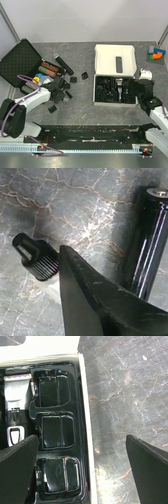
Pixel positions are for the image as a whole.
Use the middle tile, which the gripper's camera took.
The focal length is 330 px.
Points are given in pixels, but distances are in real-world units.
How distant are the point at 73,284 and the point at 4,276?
0.072 metres

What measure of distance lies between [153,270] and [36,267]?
0.060 meters

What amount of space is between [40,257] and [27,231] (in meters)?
0.014

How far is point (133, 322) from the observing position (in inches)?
2.94

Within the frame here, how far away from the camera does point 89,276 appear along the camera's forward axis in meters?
0.110

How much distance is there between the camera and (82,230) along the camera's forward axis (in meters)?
0.169

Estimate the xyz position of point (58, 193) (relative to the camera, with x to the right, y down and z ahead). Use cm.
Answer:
(-1.2, -2.7, 15.3)

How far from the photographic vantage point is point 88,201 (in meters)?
0.160

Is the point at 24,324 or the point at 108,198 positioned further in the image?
the point at 24,324

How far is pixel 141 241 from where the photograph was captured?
167mm

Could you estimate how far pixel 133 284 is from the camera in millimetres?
181

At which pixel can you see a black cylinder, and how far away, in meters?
(149,240), 0.166 meters

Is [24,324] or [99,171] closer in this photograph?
[99,171]

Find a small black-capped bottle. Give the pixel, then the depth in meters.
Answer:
[36, 257], 0.156 meters

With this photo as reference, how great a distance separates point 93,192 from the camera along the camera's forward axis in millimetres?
159

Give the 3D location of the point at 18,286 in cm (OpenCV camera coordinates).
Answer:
(-3.5, 1.8, 17.5)

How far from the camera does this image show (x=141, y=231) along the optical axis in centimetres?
16.6

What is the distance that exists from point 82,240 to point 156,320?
0.099 m
